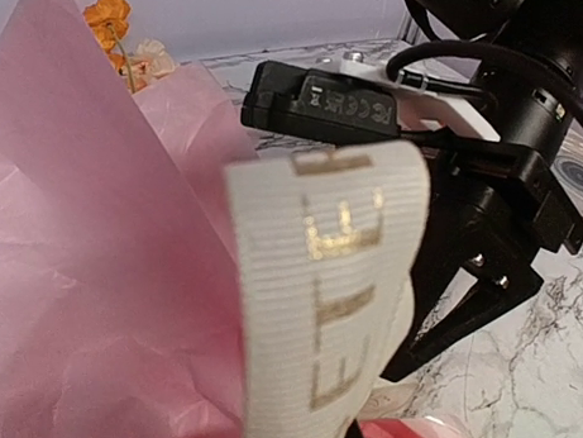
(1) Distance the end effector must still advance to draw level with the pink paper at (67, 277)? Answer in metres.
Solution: 0.060 metres
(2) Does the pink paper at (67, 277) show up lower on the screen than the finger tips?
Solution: no
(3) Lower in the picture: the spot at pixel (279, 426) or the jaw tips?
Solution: the spot at pixel (279, 426)
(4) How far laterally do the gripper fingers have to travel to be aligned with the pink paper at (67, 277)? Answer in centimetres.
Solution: 10.4 centimetres to the left
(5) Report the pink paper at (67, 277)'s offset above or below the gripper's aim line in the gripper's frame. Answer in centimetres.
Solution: 2.7 centimetres down
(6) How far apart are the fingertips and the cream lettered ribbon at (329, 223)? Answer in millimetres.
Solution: 69 millimetres
